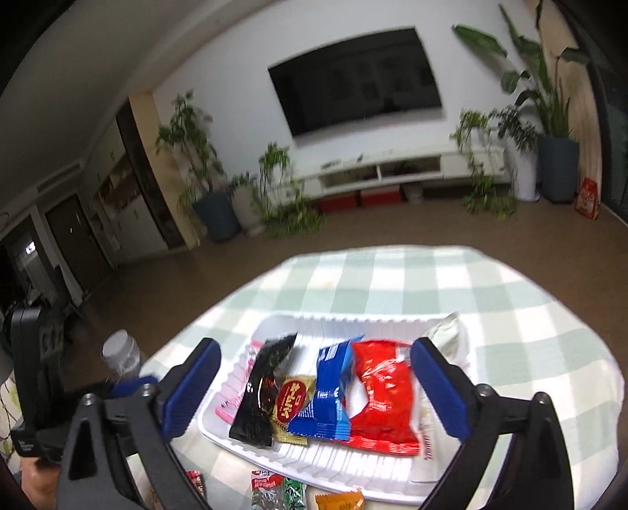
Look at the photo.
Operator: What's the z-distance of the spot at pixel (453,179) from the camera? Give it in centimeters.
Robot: 177.6
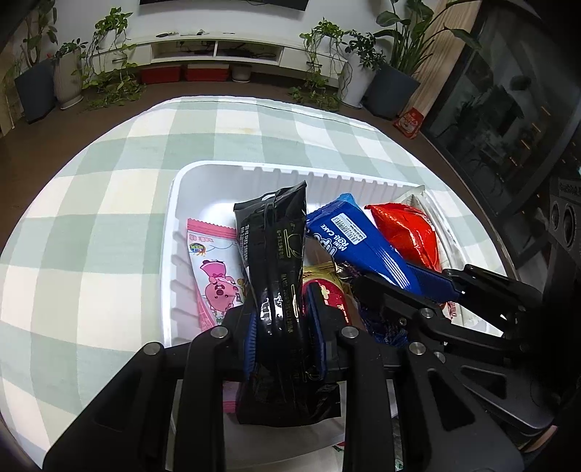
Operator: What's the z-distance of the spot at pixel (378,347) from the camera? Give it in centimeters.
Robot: 6.8
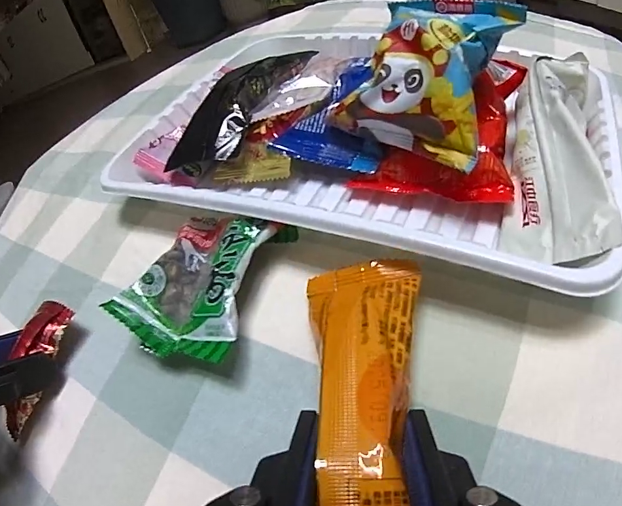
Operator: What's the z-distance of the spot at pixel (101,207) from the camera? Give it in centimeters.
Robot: 26.2
